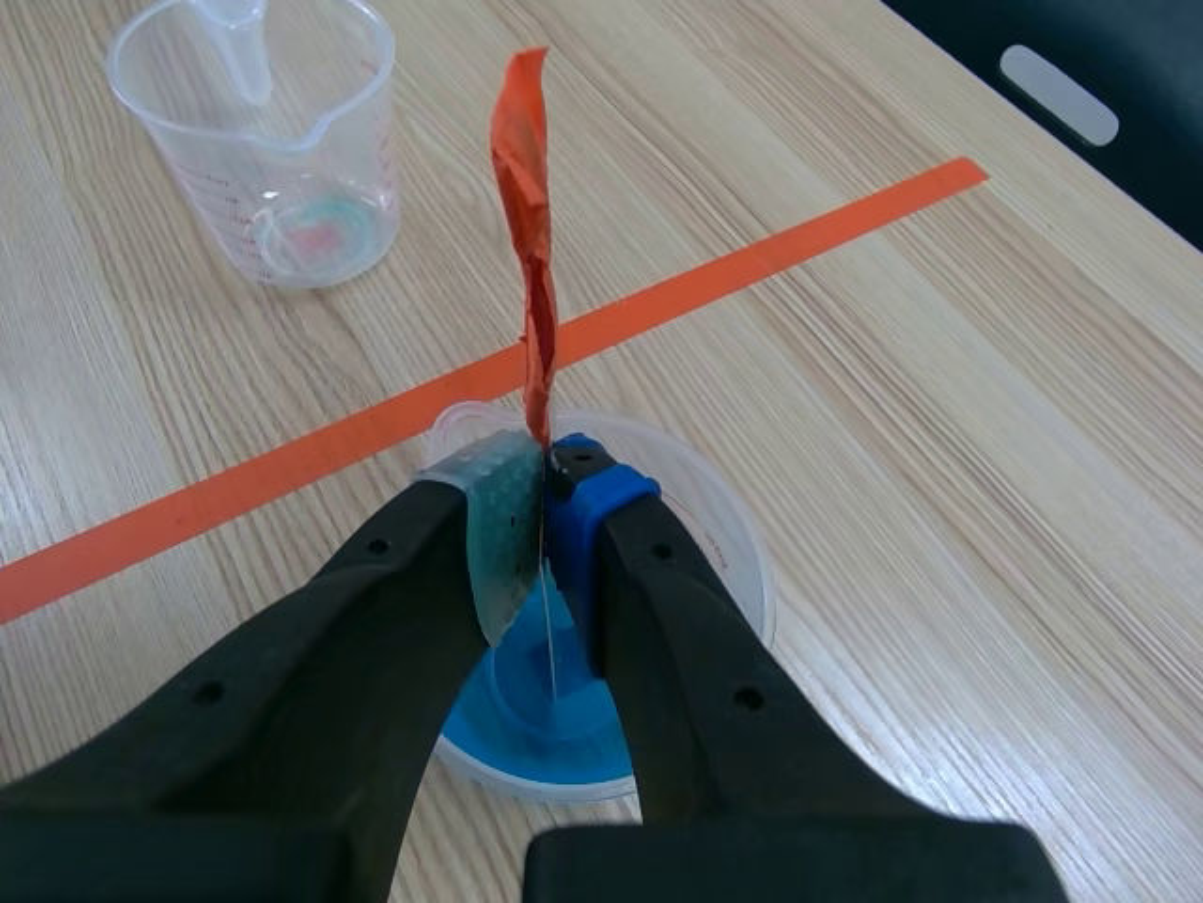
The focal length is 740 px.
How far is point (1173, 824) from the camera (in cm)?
23.8
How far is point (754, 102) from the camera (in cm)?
40.1
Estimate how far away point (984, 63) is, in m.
0.574
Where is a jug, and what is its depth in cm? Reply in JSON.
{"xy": [260, 98], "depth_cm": 29.9}
